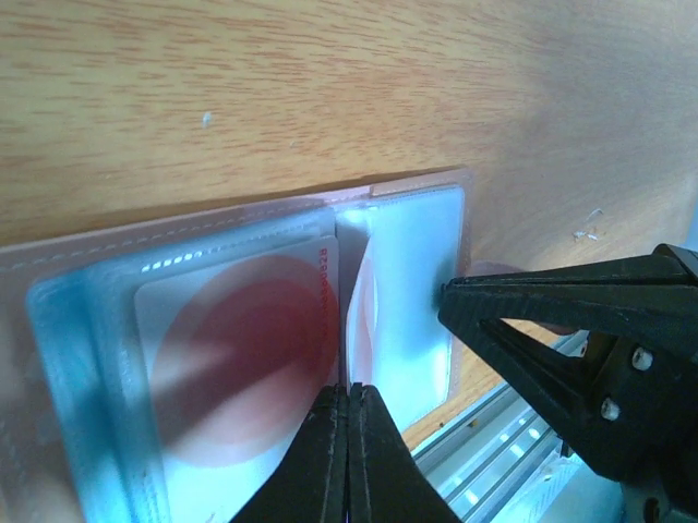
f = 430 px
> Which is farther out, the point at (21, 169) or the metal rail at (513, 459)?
The metal rail at (513, 459) is further.
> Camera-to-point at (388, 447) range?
It's about 6.4 cm away.
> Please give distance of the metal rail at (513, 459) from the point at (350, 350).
Somewhere around 22.0 cm.
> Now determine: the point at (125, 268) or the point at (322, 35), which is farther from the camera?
The point at (322, 35) is the farther one.
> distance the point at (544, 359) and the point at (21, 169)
Approximately 16.8 cm.
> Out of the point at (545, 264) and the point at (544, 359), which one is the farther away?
Looks like the point at (545, 264).
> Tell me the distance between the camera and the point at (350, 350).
Close to 12.6 cm.
